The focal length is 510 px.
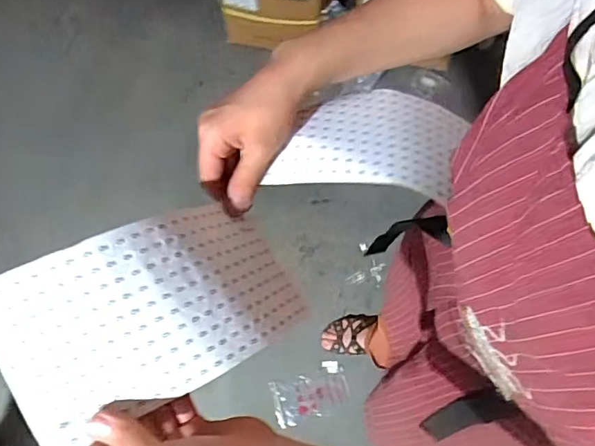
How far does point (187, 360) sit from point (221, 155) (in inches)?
6.90

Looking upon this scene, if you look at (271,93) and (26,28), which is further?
(26,28)

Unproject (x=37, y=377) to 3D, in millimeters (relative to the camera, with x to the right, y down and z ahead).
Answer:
(-167, 100, 320)

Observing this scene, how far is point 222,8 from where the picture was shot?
1484 millimetres

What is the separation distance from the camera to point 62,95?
1671 millimetres

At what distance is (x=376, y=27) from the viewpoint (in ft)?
1.44

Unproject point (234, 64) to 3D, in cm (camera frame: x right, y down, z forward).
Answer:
(-20.5, -51.7, 167.4)

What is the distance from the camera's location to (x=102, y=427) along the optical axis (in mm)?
326

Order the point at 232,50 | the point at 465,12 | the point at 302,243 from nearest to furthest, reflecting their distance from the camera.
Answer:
the point at 465,12 < the point at 302,243 < the point at 232,50

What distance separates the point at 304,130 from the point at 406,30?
0.13 meters

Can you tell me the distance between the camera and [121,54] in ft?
5.28

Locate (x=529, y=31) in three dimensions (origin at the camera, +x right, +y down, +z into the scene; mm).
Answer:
(144, -118, 318)

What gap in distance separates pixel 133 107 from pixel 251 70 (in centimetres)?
41.3

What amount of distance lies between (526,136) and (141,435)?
0.29 m

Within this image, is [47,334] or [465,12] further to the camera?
[465,12]

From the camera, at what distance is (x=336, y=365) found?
1335 millimetres

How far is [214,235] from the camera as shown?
1.344 ft

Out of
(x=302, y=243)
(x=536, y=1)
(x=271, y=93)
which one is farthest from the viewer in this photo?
(x=302, y=243)

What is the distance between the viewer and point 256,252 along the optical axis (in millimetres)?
432

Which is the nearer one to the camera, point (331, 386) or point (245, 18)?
point (331, 386)

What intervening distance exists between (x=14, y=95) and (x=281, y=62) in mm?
1590

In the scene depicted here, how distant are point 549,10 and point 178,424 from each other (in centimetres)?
36.3

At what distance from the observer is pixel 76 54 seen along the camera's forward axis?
63.00 inches
